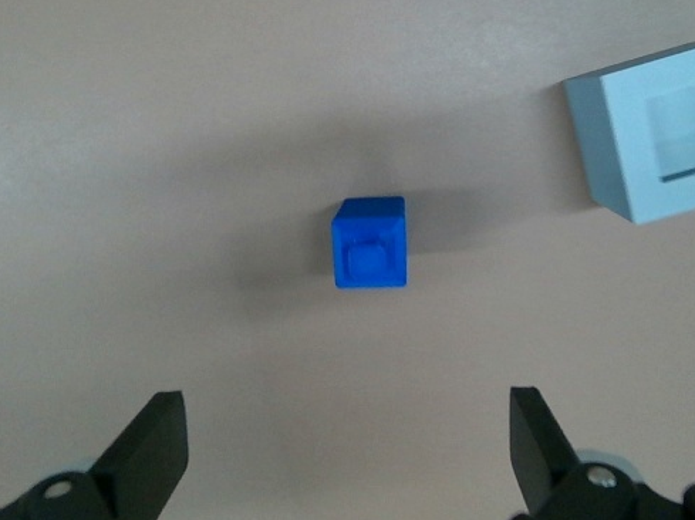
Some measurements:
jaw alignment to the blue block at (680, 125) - 180 mm to the right / 73 mm up.
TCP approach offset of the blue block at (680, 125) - 175 mm.
